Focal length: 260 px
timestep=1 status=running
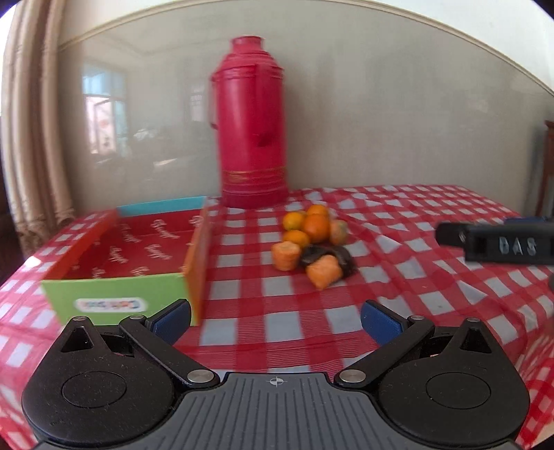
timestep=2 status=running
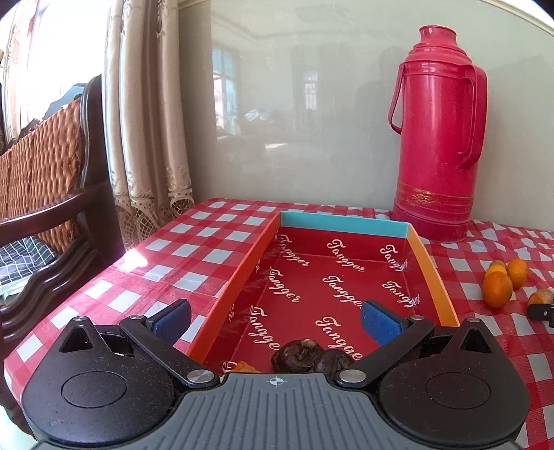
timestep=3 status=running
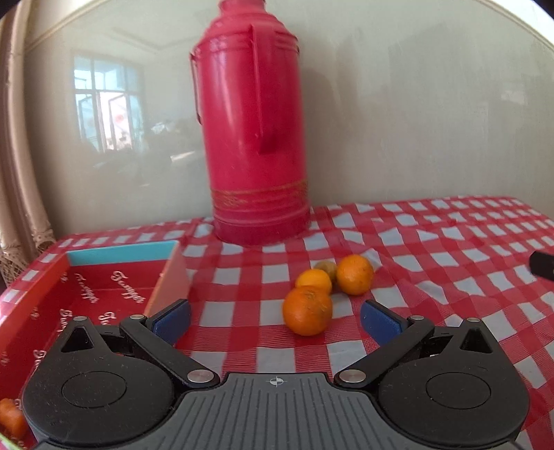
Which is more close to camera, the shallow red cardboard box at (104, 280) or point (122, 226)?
the shallow red cardboard box at (104, 280)
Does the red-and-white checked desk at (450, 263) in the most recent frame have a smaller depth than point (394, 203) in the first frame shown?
yes
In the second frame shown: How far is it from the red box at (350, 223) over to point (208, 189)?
434mm
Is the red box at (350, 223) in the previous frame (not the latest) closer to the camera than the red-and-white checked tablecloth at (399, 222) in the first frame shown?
yes
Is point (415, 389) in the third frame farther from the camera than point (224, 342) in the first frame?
no
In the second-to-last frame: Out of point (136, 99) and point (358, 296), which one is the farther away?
point (136, 99)
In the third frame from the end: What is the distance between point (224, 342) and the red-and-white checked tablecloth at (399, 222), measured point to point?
362mm
